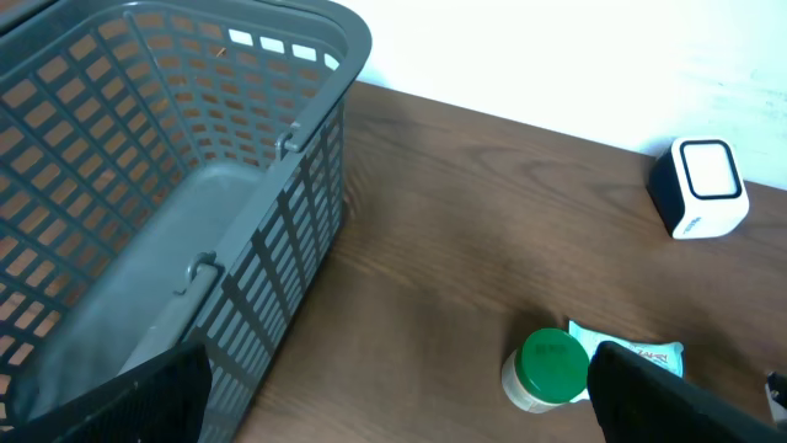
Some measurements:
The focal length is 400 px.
Could you tell me how long the green-lidded jar is in the real world? [m] A rough figure will do.
Answer:
0.09m
Can you see whether the packet or the green-lidded jar is farther from the camera?
Answer:
The packet
How much distance lies between the green-lidded jar @ (545, 368) and the large grey basket @ (174, 96), point to point? [m] A rough figure will do.
Answer:
0.50m
